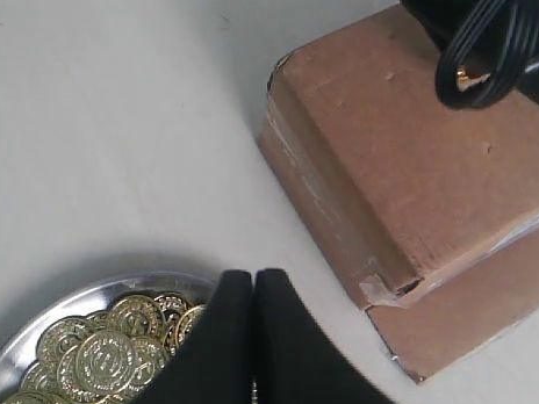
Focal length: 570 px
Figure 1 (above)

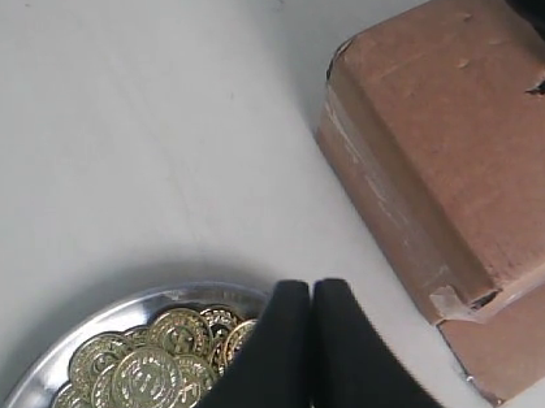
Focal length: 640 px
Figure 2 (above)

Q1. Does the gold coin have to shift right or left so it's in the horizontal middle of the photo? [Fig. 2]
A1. right

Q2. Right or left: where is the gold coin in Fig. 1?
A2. left

